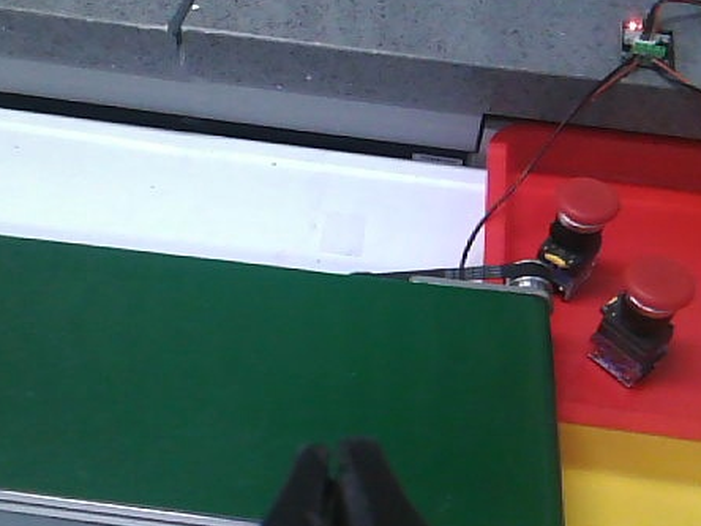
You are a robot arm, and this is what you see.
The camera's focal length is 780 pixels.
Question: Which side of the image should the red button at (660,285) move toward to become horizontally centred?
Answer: left

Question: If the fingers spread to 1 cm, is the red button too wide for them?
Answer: yes

